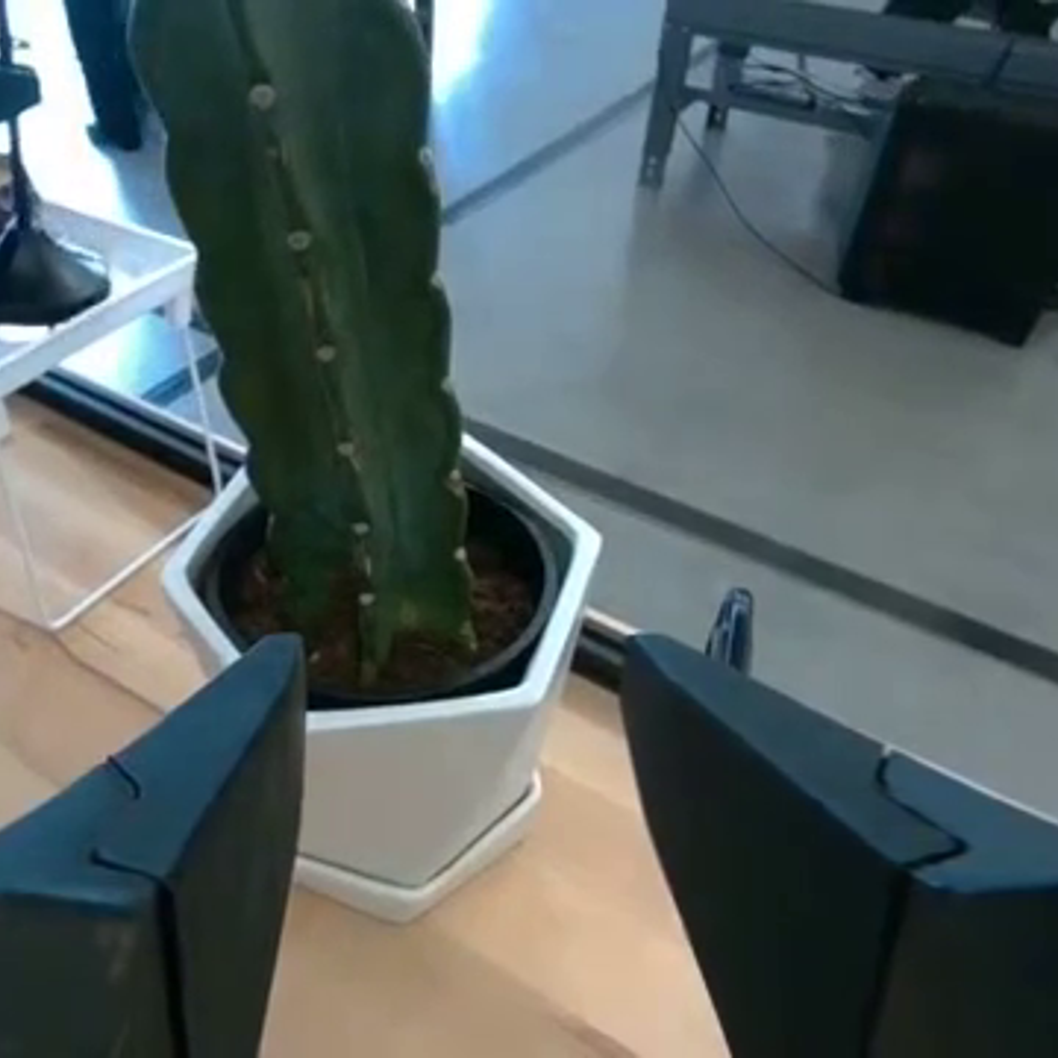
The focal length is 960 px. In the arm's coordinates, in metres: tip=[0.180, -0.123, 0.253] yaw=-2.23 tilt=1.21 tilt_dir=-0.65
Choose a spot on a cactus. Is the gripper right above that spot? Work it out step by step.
Cactus: pixel (286, 77)
Where the gripper would land: below the image
Gap right in the image ≈ -0.032 m
Gap up in the image ≈ 0.143 m
Image right, in the arm's axes = (cos(yaw), sin(yaw)) = (cos(-2.23), sin(-2.23)) = (-0.612, -0.790)
Image up, in the arm's axes = (-sin(yaw), cos(yaw)) = (0.790, -0.612)
Move = gap right · image right + gap up · image up = -0.032 · (-0.612, -0.790) + 0.143 · (0.790, -0.612) = (0.133, -0.062) m
Goal = tip + move = (0.180, -0.123) + (0.133, -0.062) = (0.313, -0.185) m
Distance to move = √(0.133² + (-0.062)²) = 0.147 m
Lined up (within 0.02 m)? 0.147 ≥ 0.02, so no
